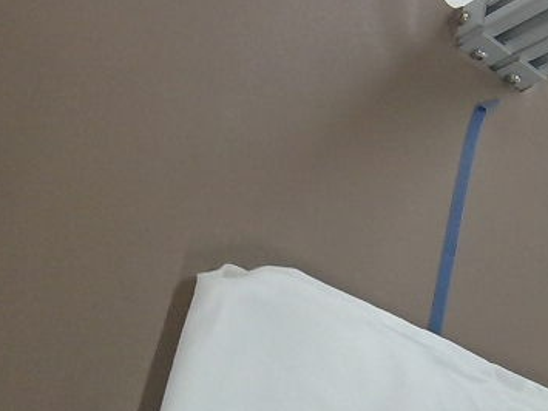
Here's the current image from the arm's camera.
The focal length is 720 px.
Tell me the distance from the viewpoint to the spot at pixel 227,382. Answer in centimeters. Format: JSON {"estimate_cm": 33.1}
How far back from the spot at pixel 255,322 is the spot at pixel 303,8 along the optical axis? Answer in centimeters. Format: JSON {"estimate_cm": 6.6}
Which has the lower depth value, the spot at pixel 19,122 or the spot at pixel 314,48? Format: JSON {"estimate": "spot at pixel 19,122"}
